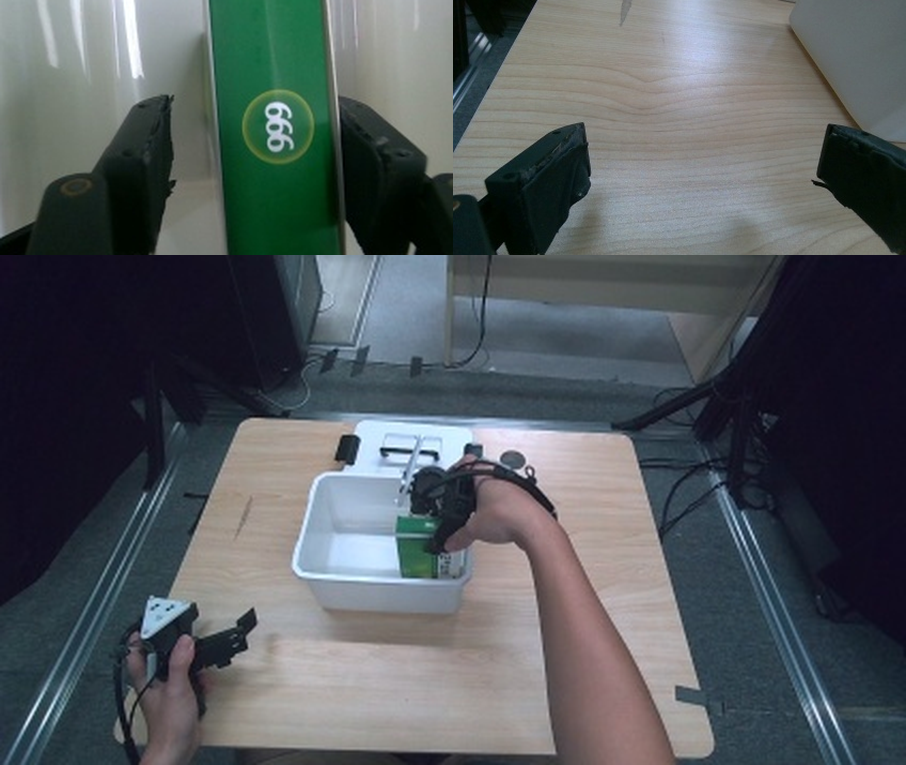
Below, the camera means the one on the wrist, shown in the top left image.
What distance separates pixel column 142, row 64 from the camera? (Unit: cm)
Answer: Roughly 21.8 cm.
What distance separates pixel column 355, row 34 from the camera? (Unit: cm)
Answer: Roughly 22.4 cm.
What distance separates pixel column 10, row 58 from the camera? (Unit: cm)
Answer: Roughly 20.9 cm.
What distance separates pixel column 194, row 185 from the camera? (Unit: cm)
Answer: Roughly 22.9 cm.
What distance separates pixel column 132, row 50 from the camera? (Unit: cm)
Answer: Roughly 21.6 cm.
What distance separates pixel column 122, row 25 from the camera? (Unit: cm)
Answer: Roughly 21.4 cm.
